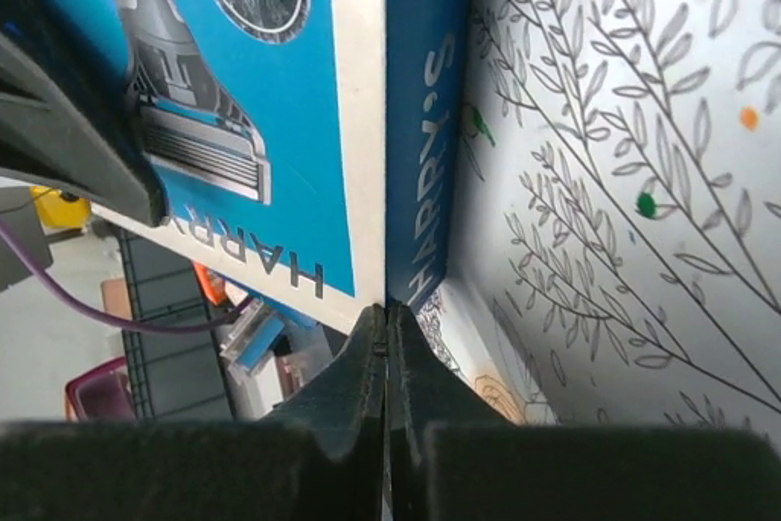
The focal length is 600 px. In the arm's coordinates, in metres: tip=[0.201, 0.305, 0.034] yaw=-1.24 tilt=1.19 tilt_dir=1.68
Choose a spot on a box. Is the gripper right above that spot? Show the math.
Box: pixel (276, 12)
Where the gripper would land: (476, 292)
Gap right in the image ≈ -0.008 m
Gap up in the image ≈ 0.075 m
Image right, in the arm's axes = (cos(yaw), sin(yaw)) = (cos(-1.24), sin(-1.24)) = (0.325, -0.946)
Image up, in the arm's axes = (-sin(yaw), cos(yaw)) = (0.946, 0.325)
Move = gap right × image right + gap up × image up = -0.008 × (0.325, -0.946) + 0.075 × (0.946, 0.325) = (0.068, 0.032) m
Target = tip + move = (0.201, 0.305) + (0.068, 0.032) = (0.269, 0.337) m
Distance to move = √(0.068² + 0.032²) = 0.075 m
Lined up (within 0.02 m)? 0.075 ≥ 0.02, so no
